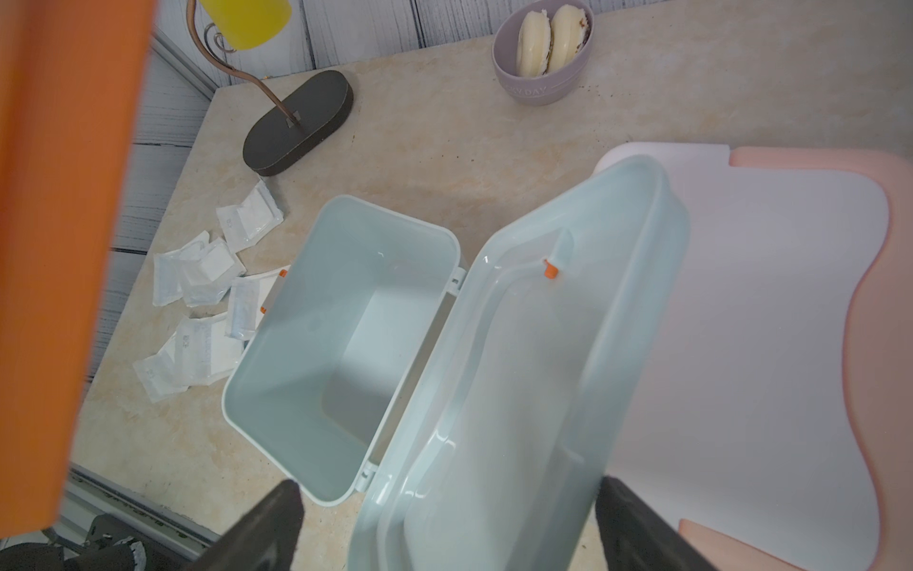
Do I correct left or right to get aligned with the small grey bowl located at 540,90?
right

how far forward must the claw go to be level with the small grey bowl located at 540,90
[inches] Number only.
14.7

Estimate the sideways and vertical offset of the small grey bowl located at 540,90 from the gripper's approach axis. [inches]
4.0 to the right / 4.9 up

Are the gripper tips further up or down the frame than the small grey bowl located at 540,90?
down

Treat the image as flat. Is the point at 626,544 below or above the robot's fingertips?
below

